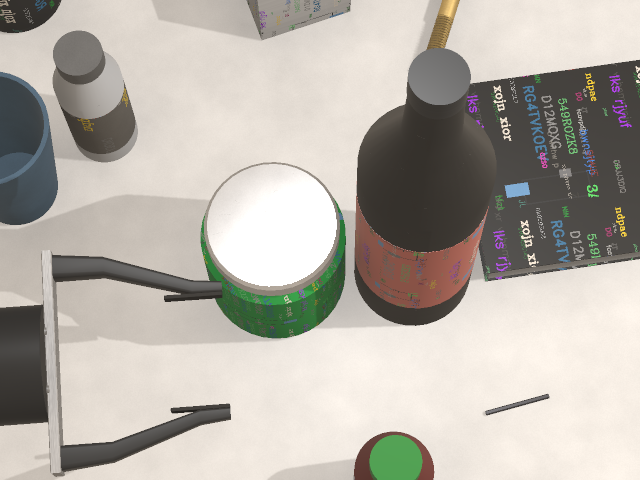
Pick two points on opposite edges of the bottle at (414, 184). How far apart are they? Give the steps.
Actual size ≈ 7.3 cm
Edge pixels: (357, 170), (488, 202)
Size in pixels = √((488 - 357)² + (202 - 170)²) = 135 px
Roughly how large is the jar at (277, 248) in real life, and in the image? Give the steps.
Actual size ≈ 8.7 cm
Edge pixels: (206, 267), (345, 232)
Size in pixels = √((345 - 206)² + (267 - 232)²) = 143 px
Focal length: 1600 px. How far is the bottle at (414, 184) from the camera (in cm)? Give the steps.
Distance from the camera = focal length · actual size / size in pixels = 1600 · 7.3 / 135 = 86.5 cm
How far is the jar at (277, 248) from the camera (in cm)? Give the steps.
Distance from the camera = focal length · actual size / size in pixels = 1600 · 8.7 / 143 = 97.3 cm
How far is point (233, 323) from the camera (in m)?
1.036
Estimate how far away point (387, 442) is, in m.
0.911
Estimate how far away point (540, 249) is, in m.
1.031
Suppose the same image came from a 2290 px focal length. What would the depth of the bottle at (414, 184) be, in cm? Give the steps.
Distance from the camera = focal length · actual size / size in pixels = 2290 · 7.3 / 135 = 123.8 cm
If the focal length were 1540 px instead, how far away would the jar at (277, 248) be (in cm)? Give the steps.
Distance from the camera = focal length · actual size / size in pixels = 1540 · 8.7 / 143 = 93.7 cm
